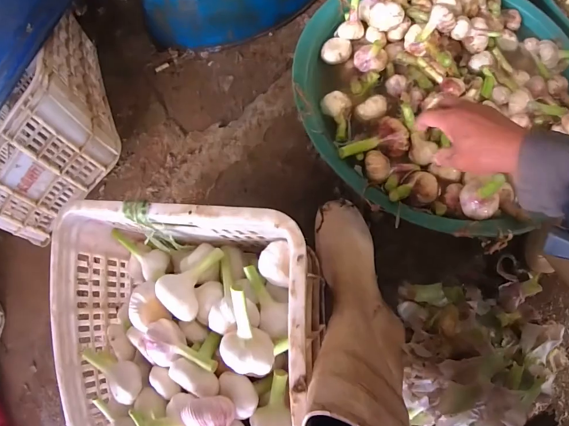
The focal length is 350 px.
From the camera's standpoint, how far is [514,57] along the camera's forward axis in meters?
0.507

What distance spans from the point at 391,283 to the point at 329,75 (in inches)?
14.60

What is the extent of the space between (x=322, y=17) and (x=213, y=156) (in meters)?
0.327

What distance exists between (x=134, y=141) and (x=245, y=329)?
1.761 ft

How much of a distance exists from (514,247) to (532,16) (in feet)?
1.535

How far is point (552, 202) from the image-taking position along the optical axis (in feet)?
0.771

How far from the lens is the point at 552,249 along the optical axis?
0.255 metres

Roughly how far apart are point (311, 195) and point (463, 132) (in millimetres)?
356

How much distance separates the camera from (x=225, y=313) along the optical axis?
0.392 metres

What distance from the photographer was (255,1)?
0.642m

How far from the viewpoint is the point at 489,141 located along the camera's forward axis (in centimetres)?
28.7

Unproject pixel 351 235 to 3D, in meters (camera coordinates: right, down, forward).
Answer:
(0.099, 0.032, 0.512)

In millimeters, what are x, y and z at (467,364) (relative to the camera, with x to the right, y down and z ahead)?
(224, 210, 391)

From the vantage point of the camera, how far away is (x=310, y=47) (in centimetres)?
53.5

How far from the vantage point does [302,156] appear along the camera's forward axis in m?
0.653

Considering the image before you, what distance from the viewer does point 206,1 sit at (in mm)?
576

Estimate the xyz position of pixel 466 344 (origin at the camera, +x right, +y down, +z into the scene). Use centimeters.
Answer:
(23.6, 19.1, 41.6)
